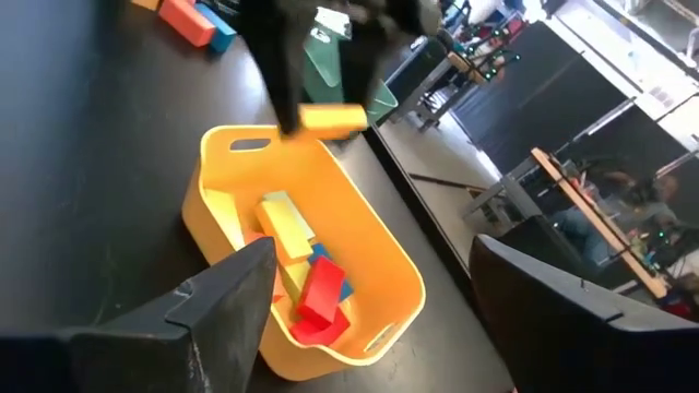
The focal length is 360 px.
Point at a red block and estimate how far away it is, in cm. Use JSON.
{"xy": [319, 301], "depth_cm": 29.6}
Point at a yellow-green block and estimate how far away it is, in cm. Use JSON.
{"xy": [295, 272], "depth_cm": 31.8}
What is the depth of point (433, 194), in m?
3.061
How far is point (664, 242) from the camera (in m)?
2.670
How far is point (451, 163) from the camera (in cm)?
379.4
